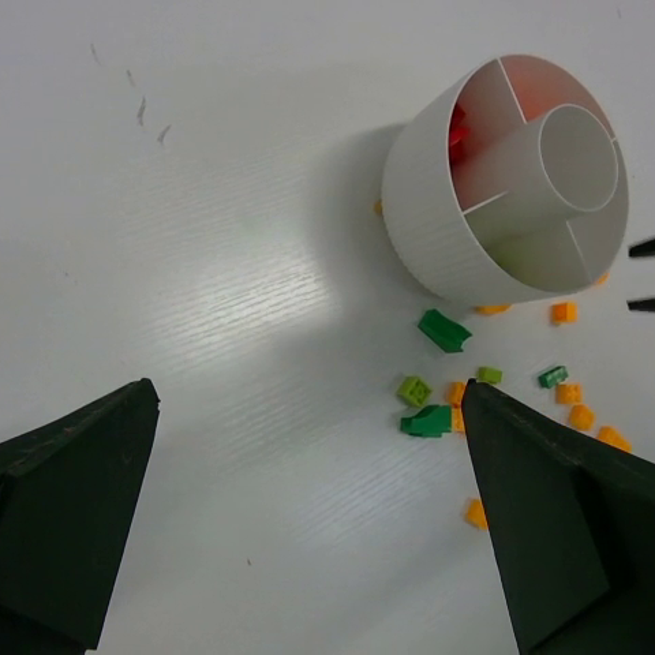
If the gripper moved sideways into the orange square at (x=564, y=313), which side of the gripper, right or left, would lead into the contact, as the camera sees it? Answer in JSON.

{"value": "right"}

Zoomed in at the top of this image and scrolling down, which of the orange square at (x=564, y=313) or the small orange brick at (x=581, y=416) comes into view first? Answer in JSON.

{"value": "the orange square"}

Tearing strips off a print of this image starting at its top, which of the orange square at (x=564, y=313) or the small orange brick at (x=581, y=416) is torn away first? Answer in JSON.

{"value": "the orange square"}

